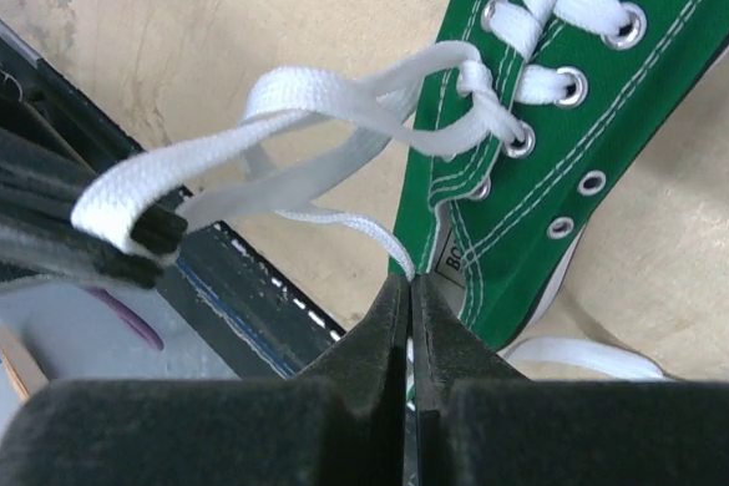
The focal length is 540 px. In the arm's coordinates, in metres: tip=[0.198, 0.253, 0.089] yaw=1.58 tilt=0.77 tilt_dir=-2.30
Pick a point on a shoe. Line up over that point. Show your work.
Shoe: at (598, 10)
Where the gripper would land: (443, 261)
Offset right in the image ≈ 0.036 m
Offset up in the image ≈ 0.071 m
Image right, in the arm's axes = (cos(yaw), sin(yaw)) = (cos(1.58), sin(1.58)) = (-0.009, 1.000)
Image up, in the arm's axes = (-sin(yaw), cos(yaw)) = (-1.000, -0.009)
Move = offset right × image right + offset up × image up = 0.036 × (-0.009, 1.000) + 0.071 × (-1.000, -0.009) = (-0.071, 0.035) m
Target = tip + move = (0.198, 0.253) + (-0.071, 0.035) = (0.127, 0.288) m
Distance to move = √((-0.071)² + 0.035²) = 0.079 m
Lined up to begin with (within 0.02 m)? 0.079 ≥ 0.02, so no
